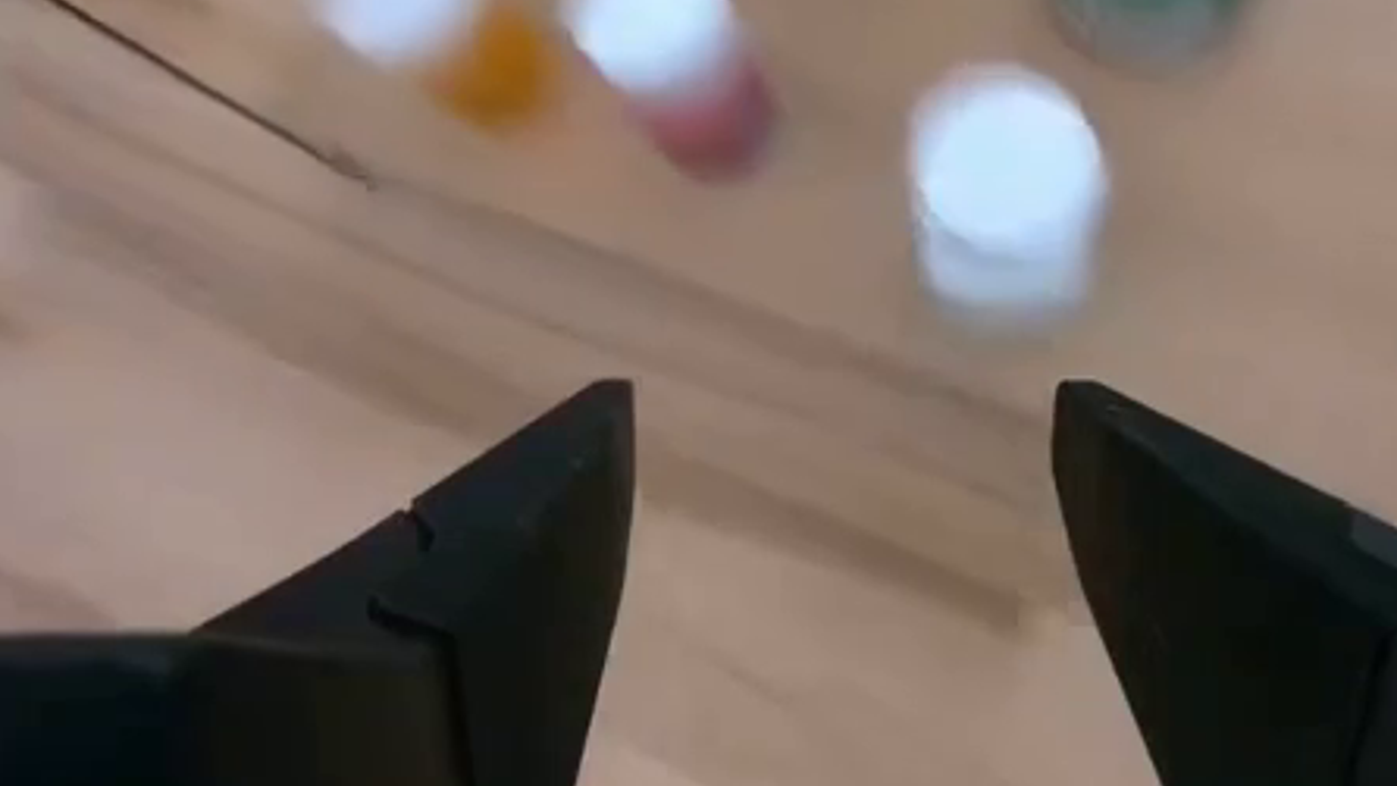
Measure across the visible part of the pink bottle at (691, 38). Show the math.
Physical size ~ 3.4 cm
Opposite edges: (623, 93), (731, 7)
Size in the image = sqrt((731 - 623)**2 + (93 - 7)**2) = 138 px
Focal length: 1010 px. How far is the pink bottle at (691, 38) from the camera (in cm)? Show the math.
Distance = focal length * physical size / size in the image = 1010 * 3.4 / 138 = 24.9 cm
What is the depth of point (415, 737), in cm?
5.4
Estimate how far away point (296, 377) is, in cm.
37.6
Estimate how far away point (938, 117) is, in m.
0.219
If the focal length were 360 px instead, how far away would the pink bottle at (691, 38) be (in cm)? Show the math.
Distance = focal length * physical size / size in the image = 360 * 3.4 / 138 = 8.9 cm
